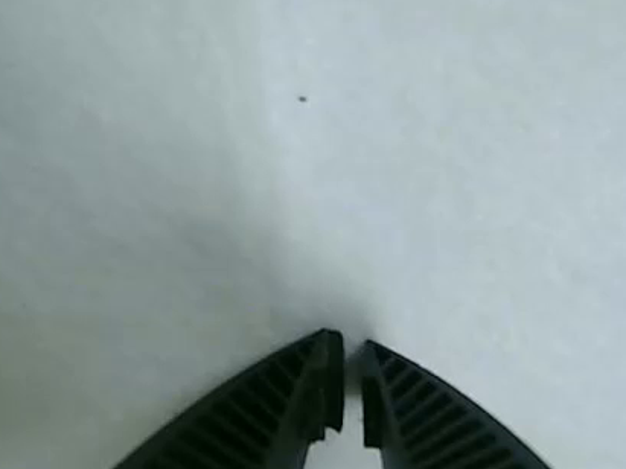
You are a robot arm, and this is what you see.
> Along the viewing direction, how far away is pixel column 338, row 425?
approx. 0.113 m
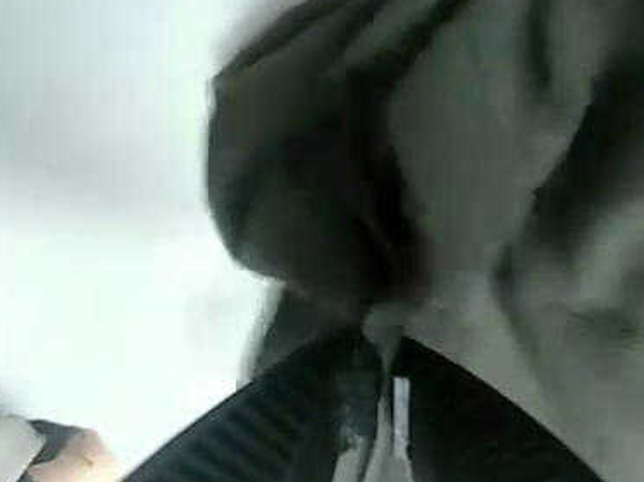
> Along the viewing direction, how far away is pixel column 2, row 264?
approx. 0.152 m
